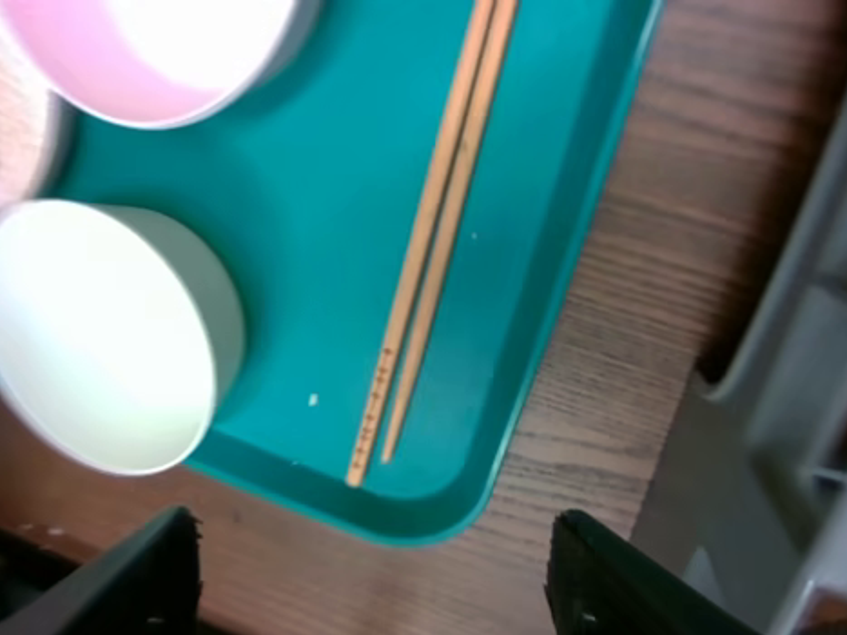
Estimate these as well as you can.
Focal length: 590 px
How far are the pincers' tips from the teal tray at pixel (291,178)?
=> Approx. 0.171 m.
How much left-right adjustment before the fingers are lined up with the grey dish rack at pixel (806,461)?
=> 0.099 m to the right.
distance from camera to the grey dish rack?
=> Approx. 0.133 m.
